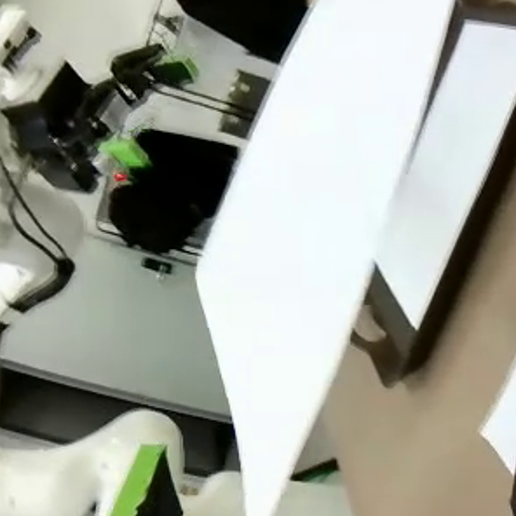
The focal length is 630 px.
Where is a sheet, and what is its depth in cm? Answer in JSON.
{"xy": [494, 56], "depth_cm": 58.8}
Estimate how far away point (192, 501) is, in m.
0.796
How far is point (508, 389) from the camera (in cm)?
44.5
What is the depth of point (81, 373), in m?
4.859
